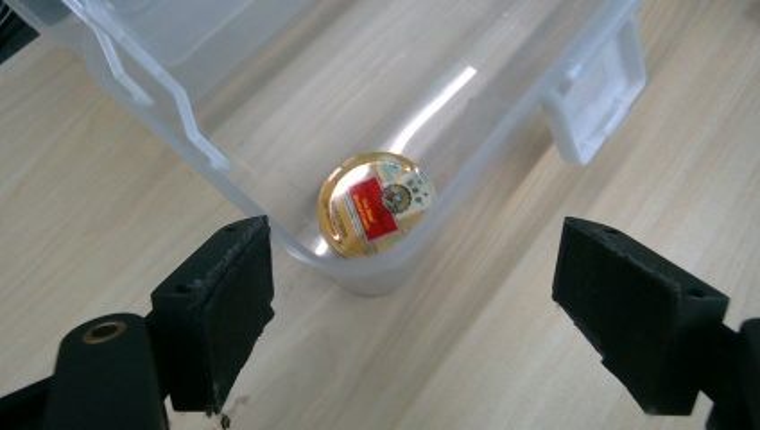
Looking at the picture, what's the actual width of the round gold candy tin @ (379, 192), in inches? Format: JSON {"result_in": 2.7}
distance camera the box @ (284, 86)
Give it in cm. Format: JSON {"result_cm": 28.7}
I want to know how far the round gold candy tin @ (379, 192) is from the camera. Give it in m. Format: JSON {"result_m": 0.226}
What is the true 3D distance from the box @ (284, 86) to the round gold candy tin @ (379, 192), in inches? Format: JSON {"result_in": 4.9}
